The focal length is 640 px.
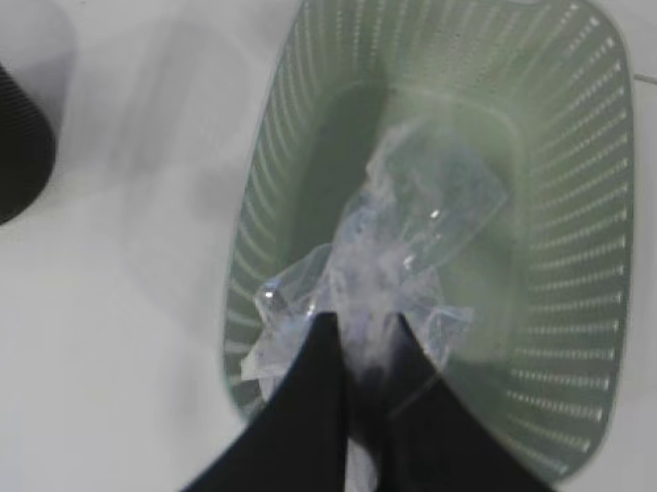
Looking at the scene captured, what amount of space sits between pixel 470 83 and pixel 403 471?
294 mm

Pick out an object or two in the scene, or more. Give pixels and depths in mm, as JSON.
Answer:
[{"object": "basket", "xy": [583, 170], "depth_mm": 290}]

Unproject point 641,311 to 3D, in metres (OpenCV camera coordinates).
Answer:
(0.164, 0.034, 0.336)

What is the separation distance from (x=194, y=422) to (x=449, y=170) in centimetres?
17.7

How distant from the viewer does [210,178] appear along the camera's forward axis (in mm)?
337

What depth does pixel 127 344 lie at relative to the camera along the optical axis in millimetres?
316

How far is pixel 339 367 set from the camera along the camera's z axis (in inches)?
3.87

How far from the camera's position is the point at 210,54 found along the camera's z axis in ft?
1.15

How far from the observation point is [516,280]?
326 mm

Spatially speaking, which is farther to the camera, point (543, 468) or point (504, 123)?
point (504, 123)

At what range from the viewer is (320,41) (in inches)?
11.67

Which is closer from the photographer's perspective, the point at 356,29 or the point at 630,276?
the point at 630,276

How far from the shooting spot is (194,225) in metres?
0.33

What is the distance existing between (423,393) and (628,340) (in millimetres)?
282

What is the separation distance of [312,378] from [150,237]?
0.820 ft

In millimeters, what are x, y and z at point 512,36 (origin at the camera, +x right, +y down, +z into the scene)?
(87, -99, 296)

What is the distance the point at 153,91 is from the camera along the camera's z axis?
1.133 feet

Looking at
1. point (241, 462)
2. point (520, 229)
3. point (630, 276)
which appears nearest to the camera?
point (241, 462)
